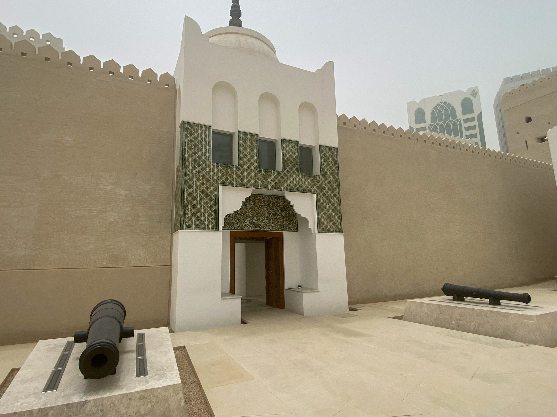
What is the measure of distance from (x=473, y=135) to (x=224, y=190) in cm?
4230

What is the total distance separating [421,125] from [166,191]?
41.7 m

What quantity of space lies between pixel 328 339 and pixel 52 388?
3.29 metres

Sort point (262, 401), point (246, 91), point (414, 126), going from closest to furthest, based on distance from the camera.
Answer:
point (262, 401)
point (246, 91)
point (414, 126)

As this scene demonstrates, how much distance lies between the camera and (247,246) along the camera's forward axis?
37.3 feet

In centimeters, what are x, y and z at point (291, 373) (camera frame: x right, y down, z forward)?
(13, 164, 323)

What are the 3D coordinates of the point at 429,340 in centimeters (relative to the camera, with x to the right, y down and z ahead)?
(204, 178, 440)

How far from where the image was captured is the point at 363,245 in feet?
26.3

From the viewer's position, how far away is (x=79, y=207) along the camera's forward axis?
541 cm

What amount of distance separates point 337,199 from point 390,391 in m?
4.68

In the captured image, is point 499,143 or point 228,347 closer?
point 228,347

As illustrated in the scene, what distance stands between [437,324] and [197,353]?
3.73m

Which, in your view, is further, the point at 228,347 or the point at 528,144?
the point at 528,144

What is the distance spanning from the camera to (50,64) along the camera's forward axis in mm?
5641

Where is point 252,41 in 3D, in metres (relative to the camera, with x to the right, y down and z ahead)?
(-0.61, -3.88, 7.54)

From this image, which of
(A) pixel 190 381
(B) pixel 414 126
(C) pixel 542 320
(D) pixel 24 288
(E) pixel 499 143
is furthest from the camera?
(B) pixel 414 126

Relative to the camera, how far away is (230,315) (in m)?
5.60

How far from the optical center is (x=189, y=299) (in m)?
5.34

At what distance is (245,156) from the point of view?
616cm

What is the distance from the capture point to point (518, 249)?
1095 cm

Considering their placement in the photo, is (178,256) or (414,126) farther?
(414,126)

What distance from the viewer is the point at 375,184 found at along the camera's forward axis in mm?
8570

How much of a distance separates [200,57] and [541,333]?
6.74m
